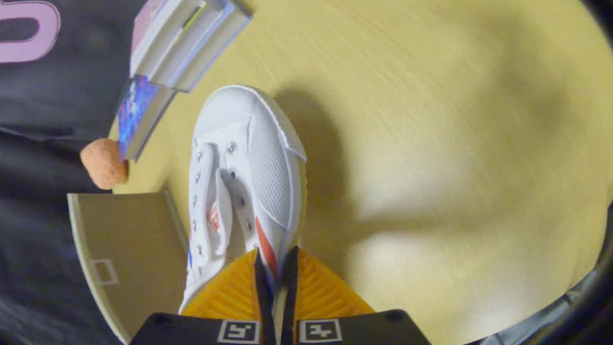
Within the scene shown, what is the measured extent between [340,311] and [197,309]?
0.188ft

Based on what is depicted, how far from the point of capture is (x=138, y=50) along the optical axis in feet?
0.890

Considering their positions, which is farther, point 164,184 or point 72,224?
point 164,184

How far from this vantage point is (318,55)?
0.223 m

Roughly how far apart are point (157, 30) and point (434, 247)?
41.9cm

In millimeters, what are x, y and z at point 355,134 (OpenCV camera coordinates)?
(43, -37, 210)

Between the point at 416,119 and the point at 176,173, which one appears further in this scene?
the point at 176,173

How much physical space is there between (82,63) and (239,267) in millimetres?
871

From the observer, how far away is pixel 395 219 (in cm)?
19.4

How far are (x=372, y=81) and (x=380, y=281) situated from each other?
20.4cm

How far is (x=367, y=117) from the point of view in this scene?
0.204 meters

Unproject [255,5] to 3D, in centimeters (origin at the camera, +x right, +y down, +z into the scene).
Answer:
(-6.4, -26.5, 26.4)

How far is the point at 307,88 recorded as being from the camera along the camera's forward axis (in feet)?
0.766

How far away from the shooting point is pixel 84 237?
0.676 ft

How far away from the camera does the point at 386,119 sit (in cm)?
19.5

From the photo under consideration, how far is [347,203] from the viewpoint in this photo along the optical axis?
0.216 meters

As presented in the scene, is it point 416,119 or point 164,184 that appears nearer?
point 416,119
